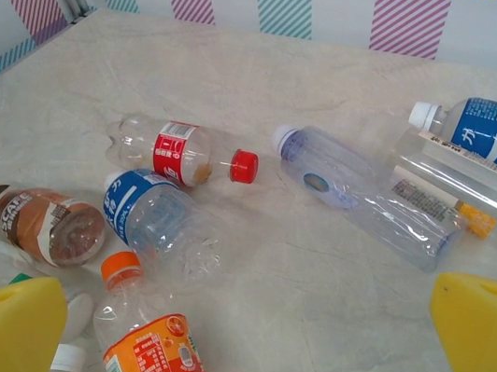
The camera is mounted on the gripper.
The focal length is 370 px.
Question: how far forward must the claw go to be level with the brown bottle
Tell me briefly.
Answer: 18 cm from the fingertips.

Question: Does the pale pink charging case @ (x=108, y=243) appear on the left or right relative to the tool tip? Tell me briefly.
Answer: I don't see the pale pink charging case anywhere in the frame.

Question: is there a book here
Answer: Nope.

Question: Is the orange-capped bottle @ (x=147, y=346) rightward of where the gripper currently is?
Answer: Nope.

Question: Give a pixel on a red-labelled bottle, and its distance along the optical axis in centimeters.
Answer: (x=179, y=153), 34 cm

